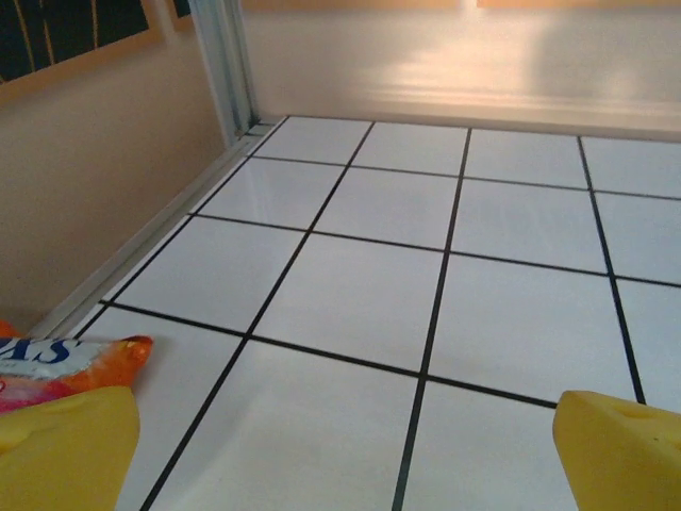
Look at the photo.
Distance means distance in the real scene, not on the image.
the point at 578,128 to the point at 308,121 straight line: 27.6cm.
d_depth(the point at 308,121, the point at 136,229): 9.9cm.
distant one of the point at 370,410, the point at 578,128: The point at 578,128.
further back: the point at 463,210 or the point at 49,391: The point at 463,210.
